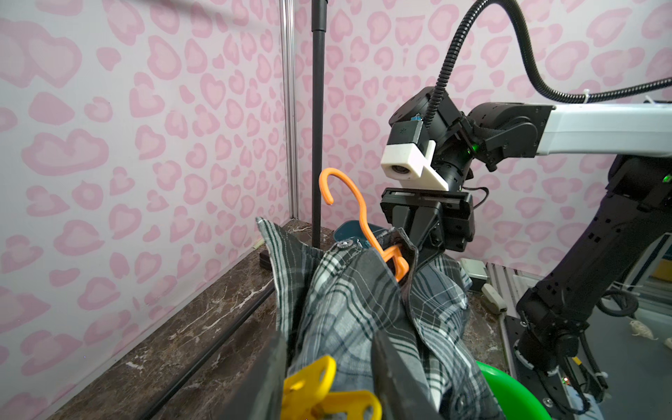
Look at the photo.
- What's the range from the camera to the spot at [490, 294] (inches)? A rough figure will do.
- 24 inches
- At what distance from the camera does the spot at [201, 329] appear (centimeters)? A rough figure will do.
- 53 centimeters
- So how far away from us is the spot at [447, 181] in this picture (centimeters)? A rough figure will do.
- 28 centimeters
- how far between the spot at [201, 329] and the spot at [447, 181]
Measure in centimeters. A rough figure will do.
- 57 centimeters
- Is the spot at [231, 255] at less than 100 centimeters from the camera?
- yes
